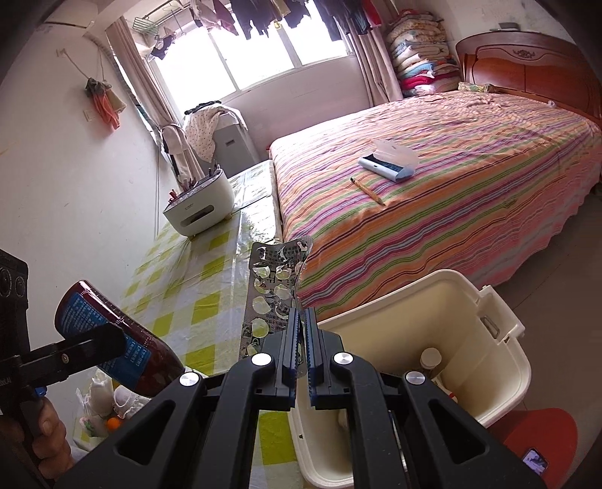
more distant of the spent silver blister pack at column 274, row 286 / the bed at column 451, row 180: The bed.
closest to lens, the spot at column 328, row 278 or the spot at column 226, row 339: The spot at column 226, row 339.
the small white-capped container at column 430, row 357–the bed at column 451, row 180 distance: 0.322 meters.
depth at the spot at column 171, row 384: 0.062 meters.
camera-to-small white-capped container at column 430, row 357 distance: 0.288 meters.
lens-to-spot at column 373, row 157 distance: 0.501 meters.
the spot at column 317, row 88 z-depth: 2.223 meters.
